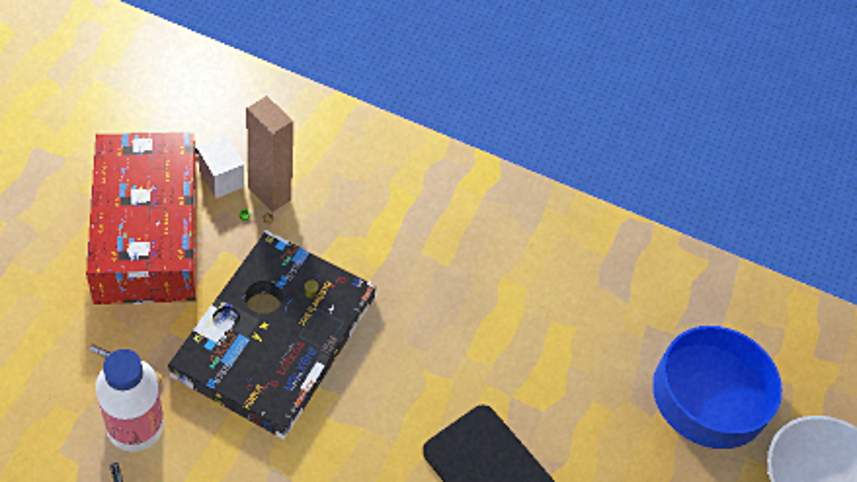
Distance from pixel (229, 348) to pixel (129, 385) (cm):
13.2cm
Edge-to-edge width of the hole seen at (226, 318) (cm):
2.5cm
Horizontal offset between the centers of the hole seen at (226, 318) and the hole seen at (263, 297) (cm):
3.9cm
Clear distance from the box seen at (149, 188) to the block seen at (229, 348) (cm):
2.2cm
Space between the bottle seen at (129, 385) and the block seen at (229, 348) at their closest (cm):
2.8cm
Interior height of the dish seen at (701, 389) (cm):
3.1cm
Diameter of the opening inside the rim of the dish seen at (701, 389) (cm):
9.8cm
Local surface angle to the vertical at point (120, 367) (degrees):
90°
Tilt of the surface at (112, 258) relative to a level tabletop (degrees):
0°
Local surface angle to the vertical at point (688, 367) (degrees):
90°
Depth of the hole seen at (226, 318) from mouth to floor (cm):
0.8cm
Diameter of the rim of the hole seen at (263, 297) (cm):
3.4cm
